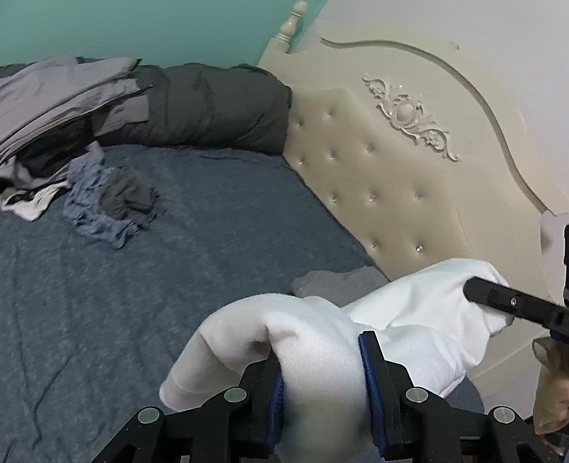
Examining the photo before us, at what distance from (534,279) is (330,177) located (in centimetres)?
65.3

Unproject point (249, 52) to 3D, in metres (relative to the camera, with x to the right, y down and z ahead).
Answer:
(-0.174, -0.774, 1.096)

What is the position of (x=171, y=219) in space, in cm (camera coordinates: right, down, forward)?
(-26.4, -3.2, 64.9)

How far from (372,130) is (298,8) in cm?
70.8

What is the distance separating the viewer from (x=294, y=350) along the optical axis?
88mm

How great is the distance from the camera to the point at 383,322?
13.4 cm

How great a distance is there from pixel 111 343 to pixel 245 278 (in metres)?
0.311

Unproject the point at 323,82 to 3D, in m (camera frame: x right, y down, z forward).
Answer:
(0.116, -0.511, 0.905)

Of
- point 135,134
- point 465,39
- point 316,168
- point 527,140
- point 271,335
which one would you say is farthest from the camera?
point 316,168

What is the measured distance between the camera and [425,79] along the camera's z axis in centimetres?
63.9

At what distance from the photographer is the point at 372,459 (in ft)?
1.232

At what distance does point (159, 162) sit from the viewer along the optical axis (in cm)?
77.6

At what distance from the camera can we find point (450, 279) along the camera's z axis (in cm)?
16.0

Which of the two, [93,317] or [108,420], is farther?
[93,317]

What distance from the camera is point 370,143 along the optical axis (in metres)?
0.779

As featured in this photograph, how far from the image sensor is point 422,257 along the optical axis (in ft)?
2.247

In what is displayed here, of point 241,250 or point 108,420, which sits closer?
point 108,420

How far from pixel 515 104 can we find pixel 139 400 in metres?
0.925

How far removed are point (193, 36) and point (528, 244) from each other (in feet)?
4.167

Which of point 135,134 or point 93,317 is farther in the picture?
point 135,134

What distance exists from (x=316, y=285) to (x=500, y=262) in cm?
43.7

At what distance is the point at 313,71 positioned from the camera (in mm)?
934

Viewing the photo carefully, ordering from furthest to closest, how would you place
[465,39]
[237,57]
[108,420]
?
[237,57] → [465,39] → [108,420]
